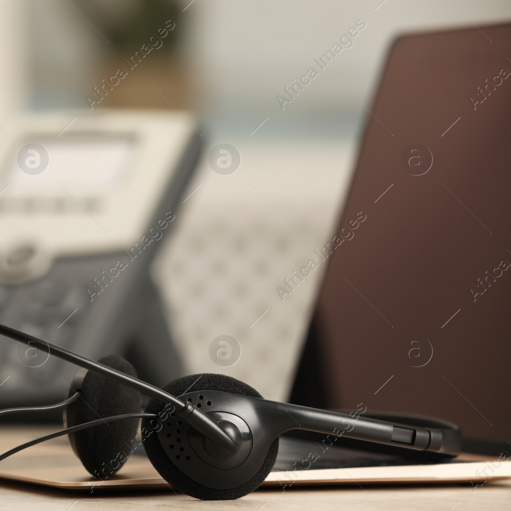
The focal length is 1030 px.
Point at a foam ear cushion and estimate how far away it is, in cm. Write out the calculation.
Pixel: (173, 470)
Opposite edges: (185, 376), (219, 499)
Apparent size = √((219 - 185)² + (499 - 376)²) = 128 px
Physical size ≈ 4.6 cm
Distance = focal length · physical size / apparent size = 1030 · 4.6 / 128 = 37.0 cm
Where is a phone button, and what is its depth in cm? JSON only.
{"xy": [18, 264], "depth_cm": 60.6}
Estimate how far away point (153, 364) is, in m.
0.611
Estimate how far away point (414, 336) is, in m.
0.483
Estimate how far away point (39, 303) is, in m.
0.586
